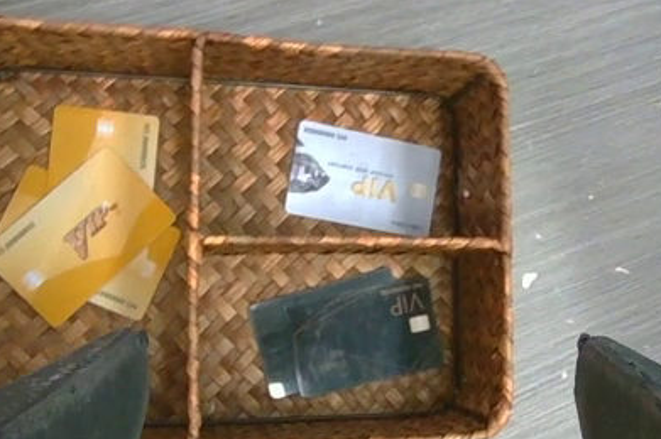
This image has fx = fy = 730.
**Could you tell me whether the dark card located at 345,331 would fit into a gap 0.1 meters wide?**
yep

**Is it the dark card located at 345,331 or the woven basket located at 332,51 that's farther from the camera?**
the dark card

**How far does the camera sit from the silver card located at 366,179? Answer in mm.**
~422 millimeters

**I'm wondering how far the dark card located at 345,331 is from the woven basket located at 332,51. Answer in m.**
~0.16 meters

